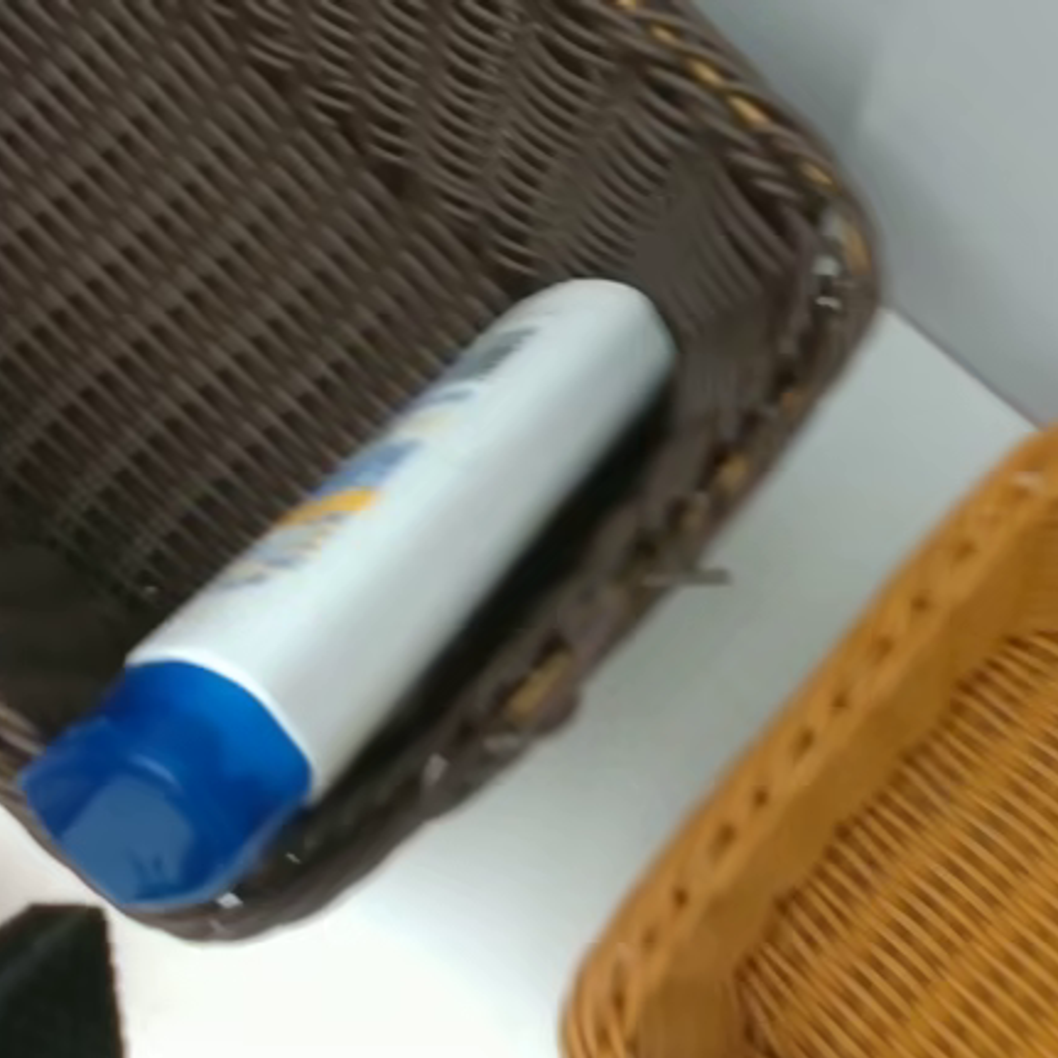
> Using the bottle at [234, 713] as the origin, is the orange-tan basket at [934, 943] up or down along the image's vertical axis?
Down
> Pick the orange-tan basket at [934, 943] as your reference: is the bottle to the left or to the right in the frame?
Left
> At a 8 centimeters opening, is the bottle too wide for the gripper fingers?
No
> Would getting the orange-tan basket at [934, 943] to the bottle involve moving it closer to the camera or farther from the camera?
Closer
